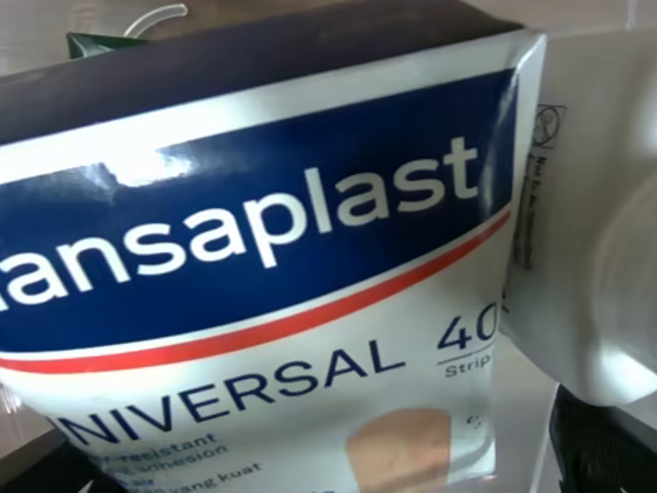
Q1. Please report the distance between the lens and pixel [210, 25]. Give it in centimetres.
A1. Approximately 13.0 cm.

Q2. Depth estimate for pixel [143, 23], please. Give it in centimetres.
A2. 12.7 cm, roughly.

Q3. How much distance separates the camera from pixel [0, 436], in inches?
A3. It's about 6.5 in away.

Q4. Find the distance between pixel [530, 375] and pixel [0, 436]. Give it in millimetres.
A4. About 218 mm, straight-line.

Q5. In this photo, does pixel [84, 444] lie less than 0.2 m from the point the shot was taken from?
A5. yes

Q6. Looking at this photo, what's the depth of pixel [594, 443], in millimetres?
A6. Approximately 76 mm.

